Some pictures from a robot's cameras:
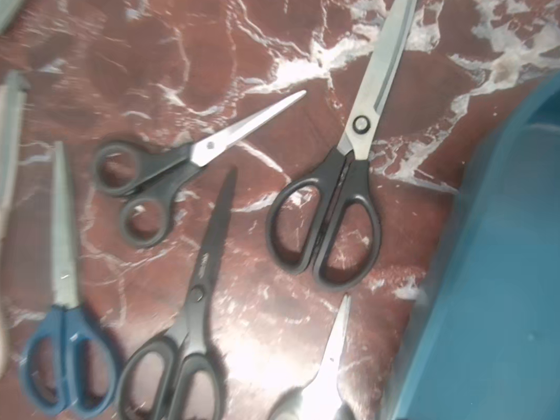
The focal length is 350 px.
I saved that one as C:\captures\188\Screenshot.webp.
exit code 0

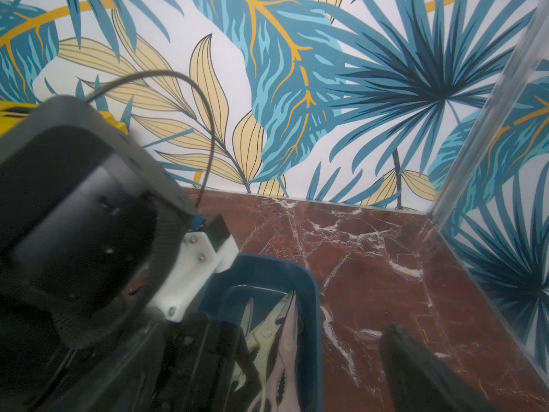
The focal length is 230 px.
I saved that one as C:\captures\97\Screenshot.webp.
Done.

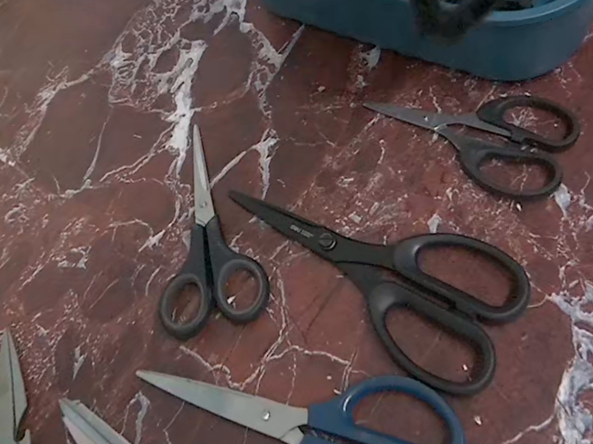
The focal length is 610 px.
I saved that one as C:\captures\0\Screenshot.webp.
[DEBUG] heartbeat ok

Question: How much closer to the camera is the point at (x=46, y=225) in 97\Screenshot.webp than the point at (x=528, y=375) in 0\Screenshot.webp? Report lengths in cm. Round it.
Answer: 22 centimeters

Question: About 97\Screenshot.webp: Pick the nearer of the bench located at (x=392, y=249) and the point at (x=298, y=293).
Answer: the point at (x=298, y=293)

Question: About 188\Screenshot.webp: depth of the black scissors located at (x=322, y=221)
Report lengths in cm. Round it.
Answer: 21 centimeters

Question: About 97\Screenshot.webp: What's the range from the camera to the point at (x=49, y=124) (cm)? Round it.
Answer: 7 centimeters

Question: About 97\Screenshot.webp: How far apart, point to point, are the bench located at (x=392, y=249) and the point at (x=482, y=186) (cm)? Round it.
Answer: 26 centimeters

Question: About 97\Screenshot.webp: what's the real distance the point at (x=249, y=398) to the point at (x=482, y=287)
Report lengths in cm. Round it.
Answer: 58 centimeters

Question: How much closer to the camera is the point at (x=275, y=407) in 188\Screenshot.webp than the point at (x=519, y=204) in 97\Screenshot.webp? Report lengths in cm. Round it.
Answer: 24 centimeters

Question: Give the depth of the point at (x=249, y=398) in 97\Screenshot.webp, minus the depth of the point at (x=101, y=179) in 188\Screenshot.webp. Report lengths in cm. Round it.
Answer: -4 centimeters

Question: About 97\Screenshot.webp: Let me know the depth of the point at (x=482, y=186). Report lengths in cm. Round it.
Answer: 55 centimeters

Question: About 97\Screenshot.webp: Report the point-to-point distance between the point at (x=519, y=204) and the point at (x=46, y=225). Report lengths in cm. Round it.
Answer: 67 centimeters

